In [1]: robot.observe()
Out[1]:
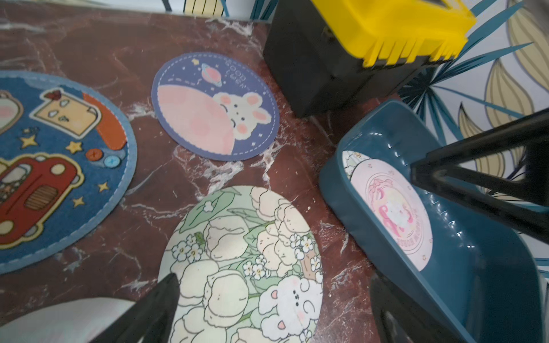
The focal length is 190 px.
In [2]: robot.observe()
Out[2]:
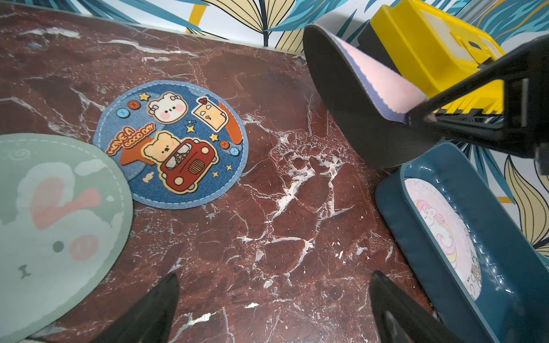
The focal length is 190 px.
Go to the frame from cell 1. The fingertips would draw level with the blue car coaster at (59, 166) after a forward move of 9.9 centimetres.
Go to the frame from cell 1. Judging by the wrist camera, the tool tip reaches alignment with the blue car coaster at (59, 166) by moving up.
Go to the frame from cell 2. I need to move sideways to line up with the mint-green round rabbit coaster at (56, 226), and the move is 20.3 centimetres left.
